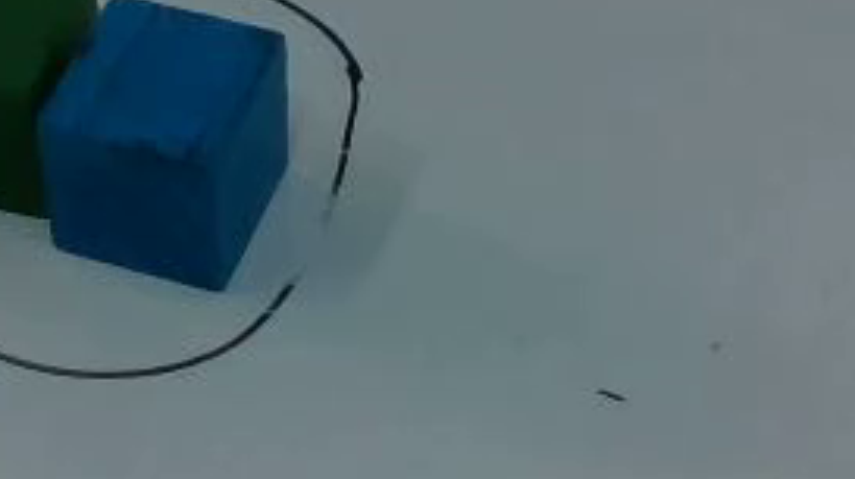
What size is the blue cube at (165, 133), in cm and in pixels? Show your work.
Physical size ≈ 6.7 cm
Edge pixels: (130, 269), (197, 14)
Size in pixels = √((197 - 130)² + (269 - 14)²) = 264 px
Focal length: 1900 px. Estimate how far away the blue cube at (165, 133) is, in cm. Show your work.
Depth = focal length · physical size / size in pixels = 1900 · 6.7 / 264 = 48.2 cm
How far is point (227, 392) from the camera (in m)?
0.470
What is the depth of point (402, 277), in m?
0.492
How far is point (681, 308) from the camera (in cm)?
48.1
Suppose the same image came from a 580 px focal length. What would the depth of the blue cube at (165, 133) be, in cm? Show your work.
Depth = focal length · physical size / size in pixels = 580 · 6.7 / 264 = 14.7 cm
